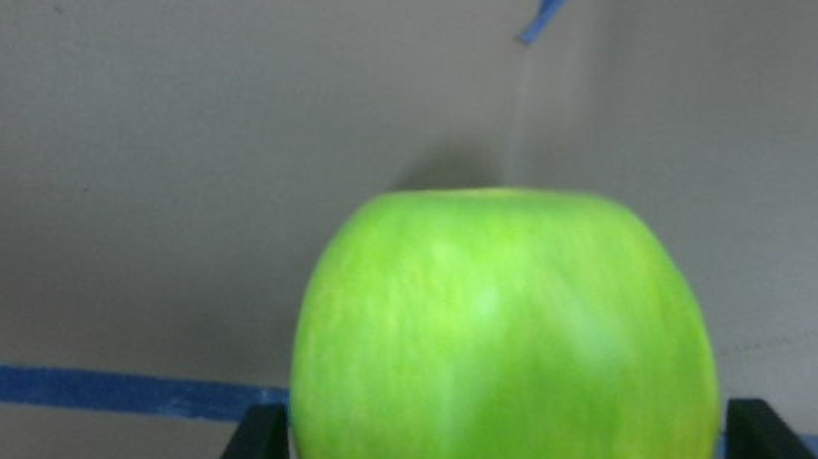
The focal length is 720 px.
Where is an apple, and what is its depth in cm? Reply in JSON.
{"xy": [501, 365], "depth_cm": 13.1}
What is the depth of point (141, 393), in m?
0.176
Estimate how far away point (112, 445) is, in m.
0.177
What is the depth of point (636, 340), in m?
0.143
